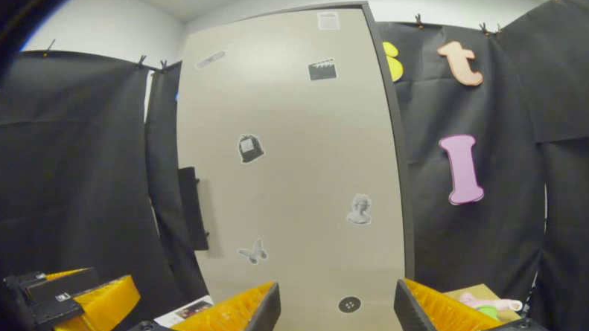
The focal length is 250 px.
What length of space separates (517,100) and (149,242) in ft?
5.491

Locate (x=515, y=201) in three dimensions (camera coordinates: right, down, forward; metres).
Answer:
(0.832, 0.125, 0.605)

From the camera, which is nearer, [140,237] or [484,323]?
[484,323]

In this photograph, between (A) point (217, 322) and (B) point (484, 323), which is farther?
(A) point (217, 322)

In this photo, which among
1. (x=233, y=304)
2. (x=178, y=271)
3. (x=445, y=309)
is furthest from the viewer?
(x=178, y=271)

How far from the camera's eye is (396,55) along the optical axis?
2.709 ft

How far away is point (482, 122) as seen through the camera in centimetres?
67.3

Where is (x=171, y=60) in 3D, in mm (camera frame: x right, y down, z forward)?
(-733, -705, 1130)

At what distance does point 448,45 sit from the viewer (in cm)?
76.0

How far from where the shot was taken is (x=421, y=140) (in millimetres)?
743

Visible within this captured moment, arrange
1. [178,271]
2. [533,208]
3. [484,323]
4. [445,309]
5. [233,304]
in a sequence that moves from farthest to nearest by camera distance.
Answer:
[178,271] → [533,208] → [233,304] → [445,309] → [484,323]

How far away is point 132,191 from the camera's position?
808 millimetres

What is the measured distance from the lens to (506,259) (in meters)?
0.590

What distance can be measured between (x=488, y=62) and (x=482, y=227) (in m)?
0.798

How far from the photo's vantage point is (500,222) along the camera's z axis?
61.9cm

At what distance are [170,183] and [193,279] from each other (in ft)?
1.534

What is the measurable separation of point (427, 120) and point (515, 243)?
679mm

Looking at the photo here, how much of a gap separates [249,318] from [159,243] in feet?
3.241

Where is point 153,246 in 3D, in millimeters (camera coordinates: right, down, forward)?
(-610, 355, 825)

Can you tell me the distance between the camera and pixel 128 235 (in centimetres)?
72.8

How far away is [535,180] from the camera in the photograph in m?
0.580

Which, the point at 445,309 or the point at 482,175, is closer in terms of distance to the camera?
the point at 445,309

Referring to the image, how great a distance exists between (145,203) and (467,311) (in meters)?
1.073
